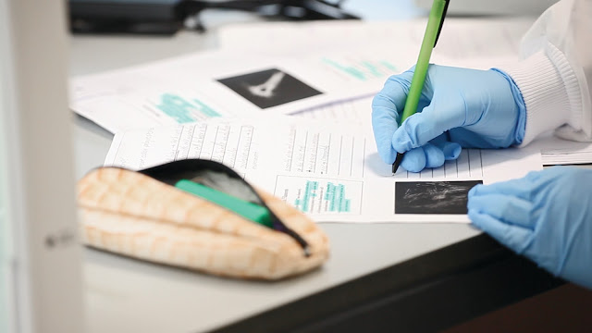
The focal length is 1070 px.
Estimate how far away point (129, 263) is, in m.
0.716
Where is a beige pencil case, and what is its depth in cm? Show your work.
Location: (196, 222)
Edge pixels: (78, 198), (327, 252)
Size in pixels = √((327 - 78)² + (252 - 198)²) = 255 px
Physical size ≈ 16.9 cm
Depth = focal length · physical size / size in pixels = 1070 · 16.9 / 255 = 70.9 cm
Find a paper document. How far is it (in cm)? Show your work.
Location: (324, 168)
Edge pixels: (113, 142), (538, 168)
Size in pixels = √((538 - 113)² + (168 - 142)²) = 426 px
Physical size ≈ 33.5 cm
Depth = focal length · physical size / size in pixels = 1070 · 33.5 / 426 = 84.1 cm
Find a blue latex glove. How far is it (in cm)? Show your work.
Location: (448, 115)
Edge pixels: (374, 128), (524, 102)
Size in pixels = √((524 - 374)² + (128 - 102)²) = 152 px
Physical size ≈ 12.1 cm
Depth = focal length · physical size / size in pixels = 1070 · 12.1 / 152 = 85.2 cm
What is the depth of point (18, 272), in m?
0.619
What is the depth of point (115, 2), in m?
1.109
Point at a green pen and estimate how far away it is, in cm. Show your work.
Location: (228, 202)
Edge pixels: (178, 181), (272, 222)
Size in pixels = √((272 - 178)² + (222 - 181)²) = 103 px
Physical size ≈ 7.0 cm
Depth = focal length · physical size / size in pixels = 1070 · 7.0 / 103 = 72.7 cm
